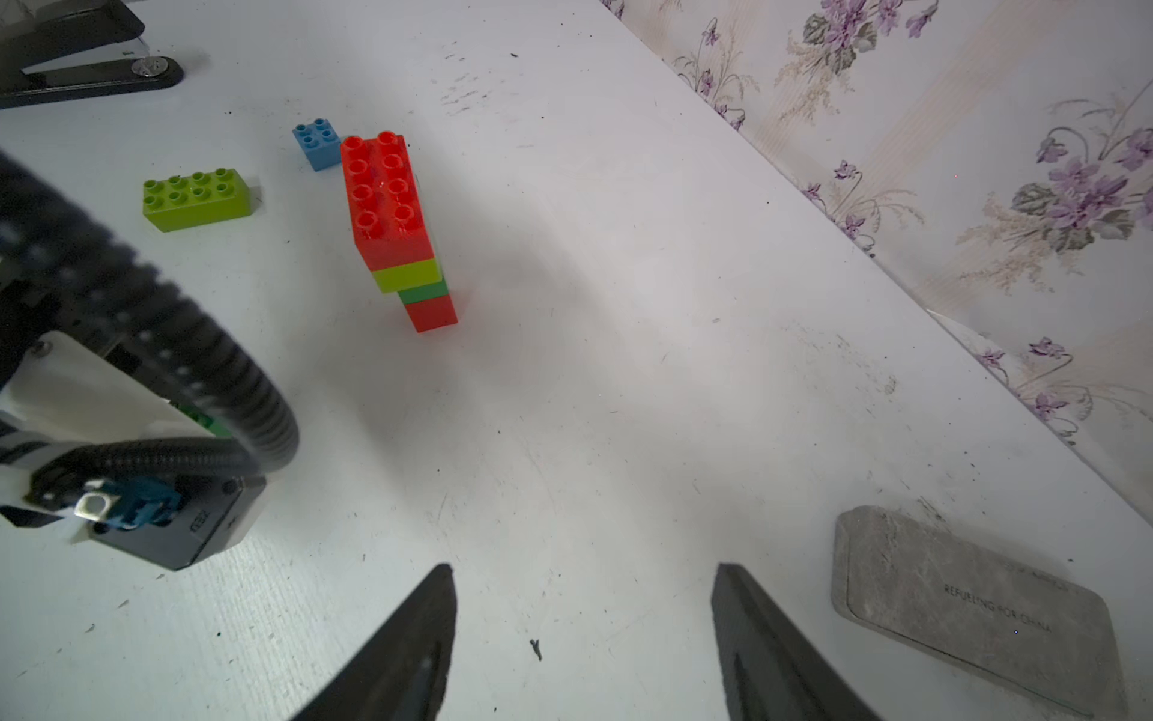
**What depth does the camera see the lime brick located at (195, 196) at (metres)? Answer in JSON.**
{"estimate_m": 0.318}

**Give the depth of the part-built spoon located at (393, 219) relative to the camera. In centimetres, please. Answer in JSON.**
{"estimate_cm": 19.4}

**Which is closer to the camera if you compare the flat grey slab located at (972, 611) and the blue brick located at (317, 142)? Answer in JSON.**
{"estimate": "flat grey slab"}

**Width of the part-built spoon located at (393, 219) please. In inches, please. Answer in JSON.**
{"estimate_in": 1.3}

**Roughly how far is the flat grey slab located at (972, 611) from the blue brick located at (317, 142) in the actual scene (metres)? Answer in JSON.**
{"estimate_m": 0.590}

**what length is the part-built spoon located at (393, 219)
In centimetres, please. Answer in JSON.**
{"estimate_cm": 13.0}

